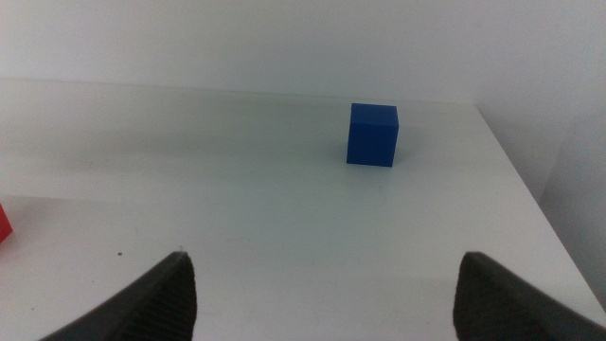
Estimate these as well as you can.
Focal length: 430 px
> How far to go forward till I'm level with the blue cube (m)? Use a full sentence.
Along the tool axis, the blue cube sits beyond the tool tip by 0.334 m.
> My fingers vs the blue cube: how far apart, left to right (m)? Use a full sentence.
Laterally, the blue cube lies away from the gripper tips by 0.065 m to the right.
